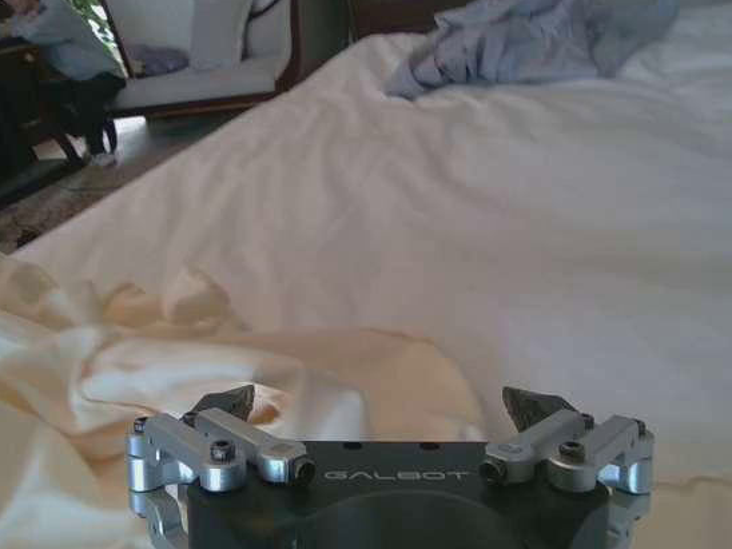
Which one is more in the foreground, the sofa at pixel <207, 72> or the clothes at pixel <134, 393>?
the clothes
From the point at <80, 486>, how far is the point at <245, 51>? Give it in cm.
370.1 cm
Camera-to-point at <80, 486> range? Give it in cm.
25.7 cm
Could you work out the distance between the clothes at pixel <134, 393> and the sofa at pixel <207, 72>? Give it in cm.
350.4 cm
